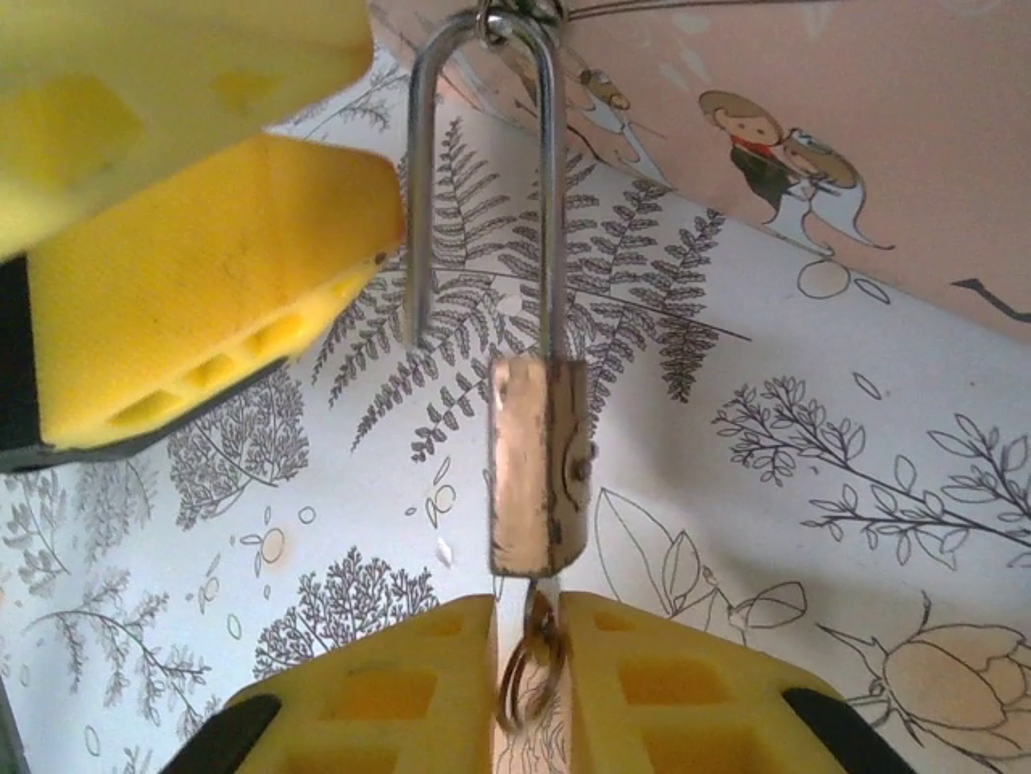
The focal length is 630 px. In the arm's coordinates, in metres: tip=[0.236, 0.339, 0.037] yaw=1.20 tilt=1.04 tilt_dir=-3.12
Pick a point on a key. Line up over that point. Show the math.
Key: pixel (540, 637)
Where the gripper would land: (528, 626)
Error right in the image ≈ 0.000 m
Error up in the image ≈ -0.001 m
Image right, in the arm's axes = (cos(yaw), sin(yaw)) = (cos(1.20), sin(1.20)) = (0.362, 0.932)
Image up, in the arm's axes = (-sin(yaw), cos(yaw)) = (-0.932, 0.362)
Move = error right × image right + error up × image up = 0.000 × (0.362, 0.932) + (-0.001) × (-0.932, 0.362) = (0.001, 0.000) m
Target = tip + move = (0.236, 0.339) + (0.001, 0.000) = (0.237, 0.339) m
Length of the move = √(0.001² + 0.000²) = 0.001 m
Lined up to begin with (within 0.02 m)? 0.001 < 0.02, so yes
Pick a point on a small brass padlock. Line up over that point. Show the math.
Small brass padlock: pixel (540, 468)
Where the gripper would land: (528, 626)
Error right in the image ≈ 0.016 m
Error up in the image ≈ 0.015 m
Image right, in the arm's axes = (cos(yaw), sin(yaw)) = (cos(1.20), sin(1.20)) = (0.362, 0.932)
Image up, in the arm's axes = (-sin(yaw), cos(yaw)) = (-0.932, 0.362)
Move = error right × image right + error up × image up = 0.016 × (0.362, 0.932) + 0.015 × (-0.932, 0.362) = (-0.008, 0.020) m
Target = tip + move = (0.236, 0.339) + (-0.008, 0.020) = (0.228, 0.359) m
Length of the move = √((-0.008)² + 0.020²) = 0.022 m
Lined up to begin with (within 0.02 m)? 0.022 ≥ 0.02, so no
